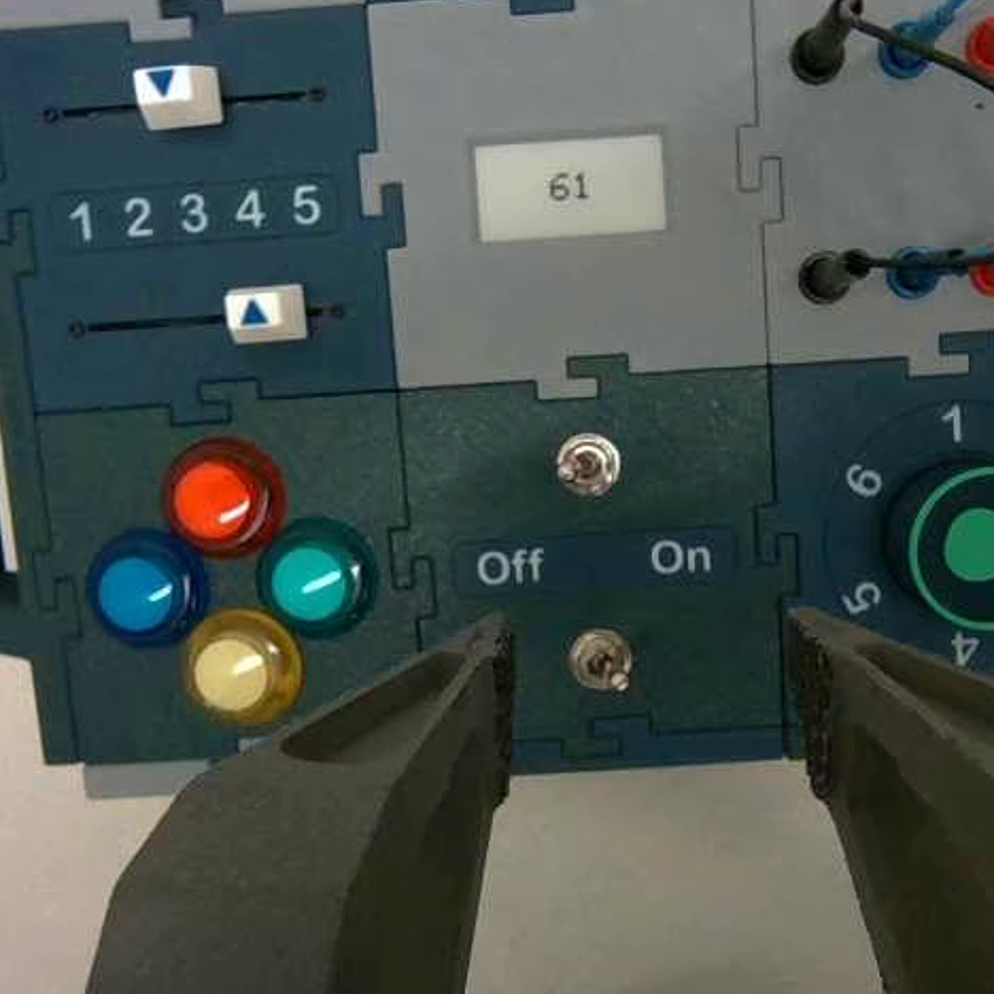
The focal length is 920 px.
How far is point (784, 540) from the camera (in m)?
0.249
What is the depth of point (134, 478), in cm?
24.9
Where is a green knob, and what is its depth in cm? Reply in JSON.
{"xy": [992, 566], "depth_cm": 22.8}
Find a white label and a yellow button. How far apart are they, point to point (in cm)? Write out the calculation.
White label: pixel (568, 185), depth ≈ 24.1 cm
Yellow button: pixel (241, 670), depth ≈ 24.6 cm
Offset in the image plane ≈ 15.6 cm
Depth offset = 24.6 − 24.1 = 0.5 cm
Total distance = √(offset in the image plane² + depth offset²) = √(15.6² + 0.5²) = 15.6 cm
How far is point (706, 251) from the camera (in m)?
0.242
